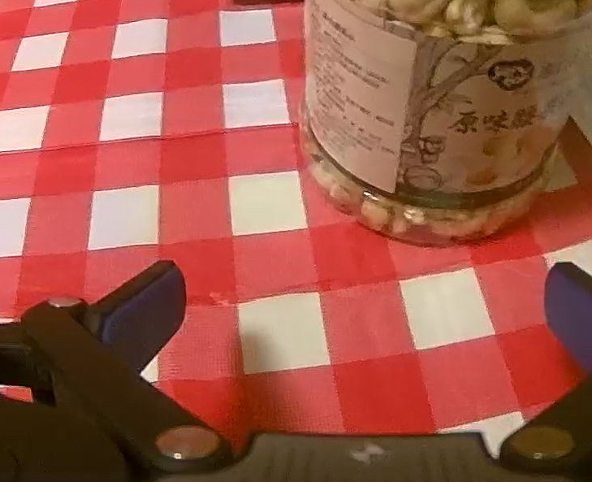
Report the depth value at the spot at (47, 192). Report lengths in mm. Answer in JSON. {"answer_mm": 227}
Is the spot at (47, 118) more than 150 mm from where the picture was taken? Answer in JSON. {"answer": true}
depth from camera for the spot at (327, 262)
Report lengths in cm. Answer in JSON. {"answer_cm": 20.7}
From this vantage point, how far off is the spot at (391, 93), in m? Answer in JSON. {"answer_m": 0.161}
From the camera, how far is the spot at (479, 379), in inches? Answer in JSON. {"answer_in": 7.1}
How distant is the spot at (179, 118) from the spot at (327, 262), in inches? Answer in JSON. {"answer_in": 3.6}
